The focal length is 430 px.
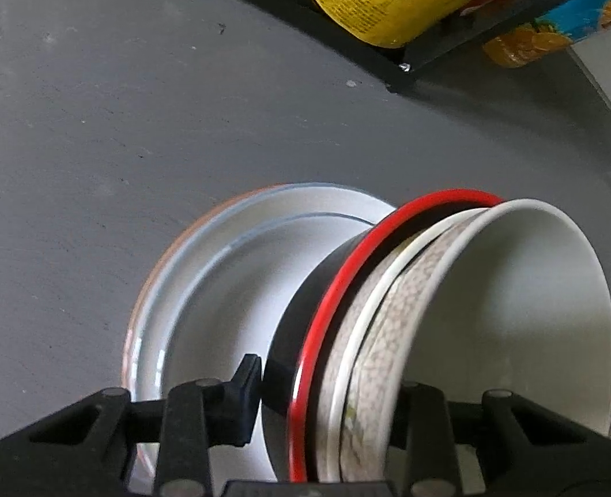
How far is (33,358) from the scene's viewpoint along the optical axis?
172mm

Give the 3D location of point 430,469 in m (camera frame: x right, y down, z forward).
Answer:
(0.021, 0.037, 0.064)

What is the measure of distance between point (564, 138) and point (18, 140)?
0.540 m

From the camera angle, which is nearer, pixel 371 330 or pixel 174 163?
pixel 371 330

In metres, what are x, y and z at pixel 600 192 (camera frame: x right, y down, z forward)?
(0.410, -0.080, 0.495)

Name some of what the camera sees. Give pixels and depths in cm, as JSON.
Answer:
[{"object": "white plate", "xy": [220, 294], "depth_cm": 19.2}, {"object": "grey desk", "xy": [23, 138], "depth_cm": 17.8}]

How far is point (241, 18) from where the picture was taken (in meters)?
0.245

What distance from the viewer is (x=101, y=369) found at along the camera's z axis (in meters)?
0.188

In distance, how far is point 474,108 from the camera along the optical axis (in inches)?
13.90

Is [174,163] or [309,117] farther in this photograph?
[309,117]

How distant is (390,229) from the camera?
0.403ft

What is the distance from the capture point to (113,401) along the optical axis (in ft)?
0.286

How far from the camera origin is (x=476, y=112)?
1.160 feet

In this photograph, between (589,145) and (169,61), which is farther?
(589,145)

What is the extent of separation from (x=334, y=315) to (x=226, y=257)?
0.085m

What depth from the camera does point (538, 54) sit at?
34.8 cm

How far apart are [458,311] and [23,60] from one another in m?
0.254

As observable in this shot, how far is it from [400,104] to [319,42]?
76 millimetres
